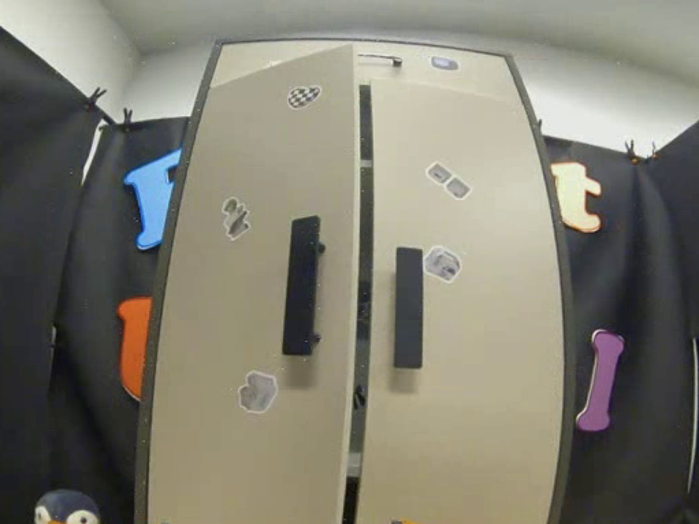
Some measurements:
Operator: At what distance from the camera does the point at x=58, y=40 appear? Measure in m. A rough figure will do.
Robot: 1.3 m.
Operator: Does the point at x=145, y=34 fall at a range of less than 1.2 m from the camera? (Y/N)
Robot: N.
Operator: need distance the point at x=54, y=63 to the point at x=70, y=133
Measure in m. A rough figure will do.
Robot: 0.7 m.
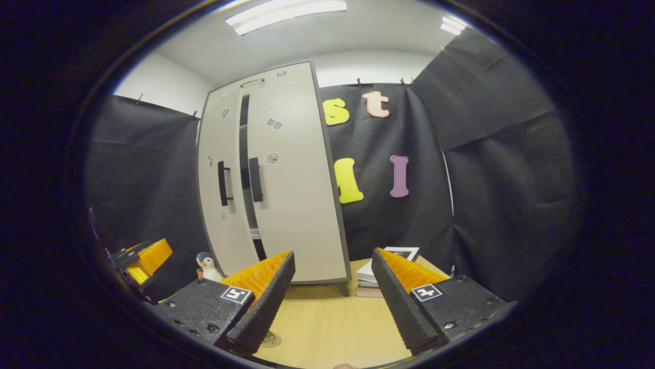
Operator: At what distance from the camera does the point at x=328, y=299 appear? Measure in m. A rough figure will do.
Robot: 0.5 m.
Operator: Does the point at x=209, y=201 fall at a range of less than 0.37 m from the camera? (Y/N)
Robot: N.
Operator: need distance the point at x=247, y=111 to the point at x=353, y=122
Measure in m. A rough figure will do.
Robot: 0.8 m.
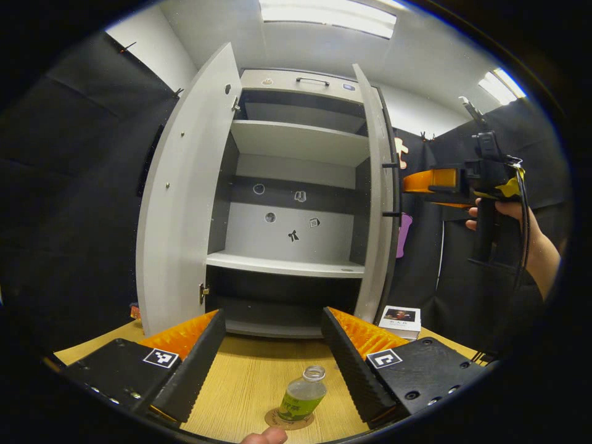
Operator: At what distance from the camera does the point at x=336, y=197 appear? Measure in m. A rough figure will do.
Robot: 0.7 m.
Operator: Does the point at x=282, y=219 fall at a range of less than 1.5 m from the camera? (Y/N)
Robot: Y.
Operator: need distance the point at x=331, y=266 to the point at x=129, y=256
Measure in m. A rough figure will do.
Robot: 0.9 m.
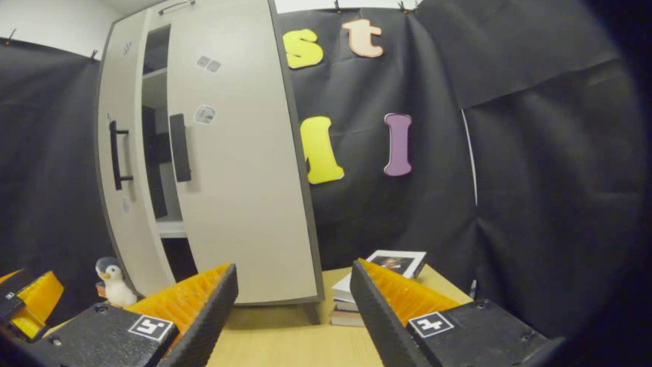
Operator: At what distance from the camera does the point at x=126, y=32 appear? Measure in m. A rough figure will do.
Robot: 0.4 m.
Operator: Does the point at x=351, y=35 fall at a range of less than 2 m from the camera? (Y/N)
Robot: Y.
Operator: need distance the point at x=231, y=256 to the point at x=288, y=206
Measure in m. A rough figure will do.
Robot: 0.2 m.
